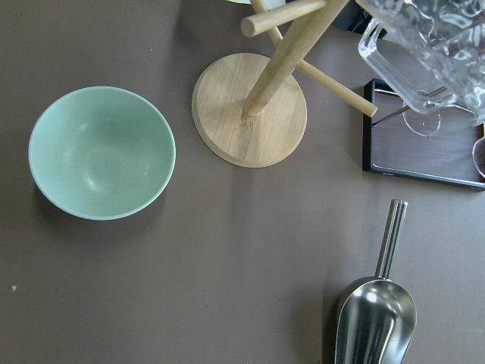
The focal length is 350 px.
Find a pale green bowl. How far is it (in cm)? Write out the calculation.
Location: (101, 151)
Edge pixels: (102, 86), (102, 220)
Span in pixels = 220 - 86 = 134 px
Actual span ≈ 13.3 cm
Depth = focal length × actual span / span in pixels = 350 × 13.3 / 134 = 34.7 cm
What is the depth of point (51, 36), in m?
0.41
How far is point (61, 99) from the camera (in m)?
0.34
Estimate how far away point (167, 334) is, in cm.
37.6
